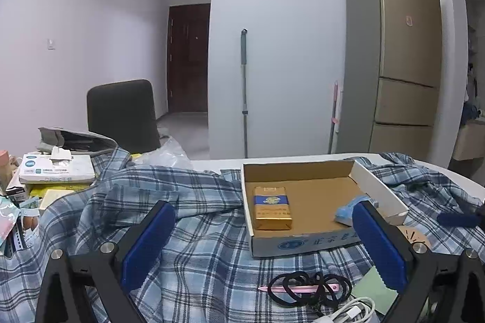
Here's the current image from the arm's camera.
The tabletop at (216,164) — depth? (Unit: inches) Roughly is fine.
19 in
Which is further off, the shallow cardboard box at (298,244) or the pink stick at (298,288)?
the shallow cardboard box
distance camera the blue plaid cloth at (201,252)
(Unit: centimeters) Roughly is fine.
23 cm
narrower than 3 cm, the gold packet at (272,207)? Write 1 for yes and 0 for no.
0
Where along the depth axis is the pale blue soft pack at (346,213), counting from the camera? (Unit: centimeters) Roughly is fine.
29 cm
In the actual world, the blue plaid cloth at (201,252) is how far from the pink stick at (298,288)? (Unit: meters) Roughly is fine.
0.12 m
